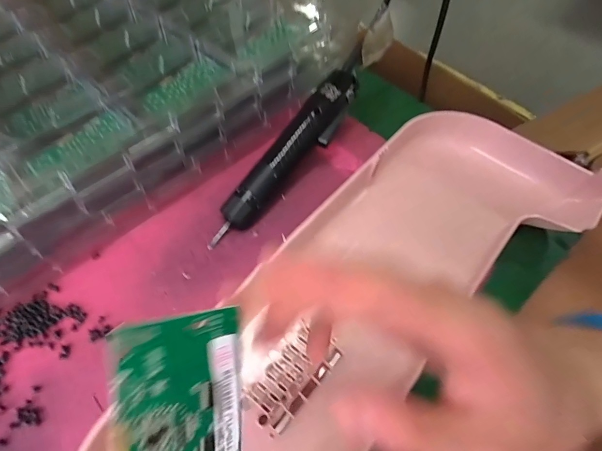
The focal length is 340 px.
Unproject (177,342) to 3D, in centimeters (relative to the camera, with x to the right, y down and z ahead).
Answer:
(-4.4, 4.2, 11.8)

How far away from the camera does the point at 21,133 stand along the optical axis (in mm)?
299

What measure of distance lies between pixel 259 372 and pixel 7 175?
0.895 feet

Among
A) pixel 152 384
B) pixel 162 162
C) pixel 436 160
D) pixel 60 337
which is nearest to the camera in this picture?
pixel 152 384

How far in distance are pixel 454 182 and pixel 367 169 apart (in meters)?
0.117

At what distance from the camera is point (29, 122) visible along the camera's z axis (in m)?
0.307

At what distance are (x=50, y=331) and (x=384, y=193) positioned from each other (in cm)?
33.7

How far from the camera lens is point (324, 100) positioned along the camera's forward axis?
0.353 metres

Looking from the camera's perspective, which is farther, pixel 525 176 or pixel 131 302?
pixel 525 176

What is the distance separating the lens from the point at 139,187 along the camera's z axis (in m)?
0.306

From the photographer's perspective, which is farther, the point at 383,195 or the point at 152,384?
the point at 383,195

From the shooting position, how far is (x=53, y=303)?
0.275m

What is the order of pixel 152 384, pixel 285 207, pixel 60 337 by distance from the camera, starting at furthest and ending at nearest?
pixel 285 207 > pixel 60 337 > pixel 152 384

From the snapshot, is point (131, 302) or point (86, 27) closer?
point (131, 302)

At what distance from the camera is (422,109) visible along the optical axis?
0.486 metres

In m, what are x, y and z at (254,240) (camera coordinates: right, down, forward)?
(-0.046, 0.015, 0.332)

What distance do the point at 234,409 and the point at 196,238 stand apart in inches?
8.35

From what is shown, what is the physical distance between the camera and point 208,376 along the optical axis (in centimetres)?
12.7

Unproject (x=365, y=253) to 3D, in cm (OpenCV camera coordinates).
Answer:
(6.1, 2.8, 34.3)

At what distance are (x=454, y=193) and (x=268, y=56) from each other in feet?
0.853

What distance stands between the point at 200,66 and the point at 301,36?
0.405 ft

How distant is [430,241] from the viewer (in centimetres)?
36.0

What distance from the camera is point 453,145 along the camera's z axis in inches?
15.65
